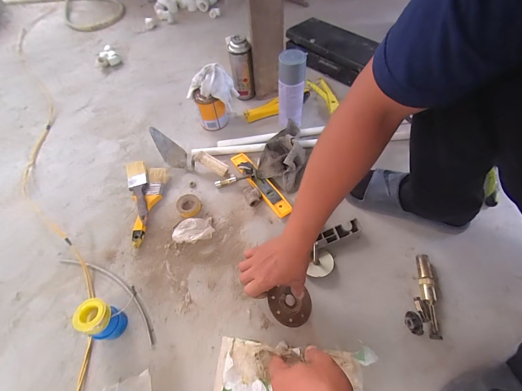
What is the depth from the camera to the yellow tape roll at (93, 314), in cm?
45.5
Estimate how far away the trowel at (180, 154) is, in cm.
69.5
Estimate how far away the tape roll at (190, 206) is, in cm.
63.8
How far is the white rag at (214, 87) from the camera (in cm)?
72.2
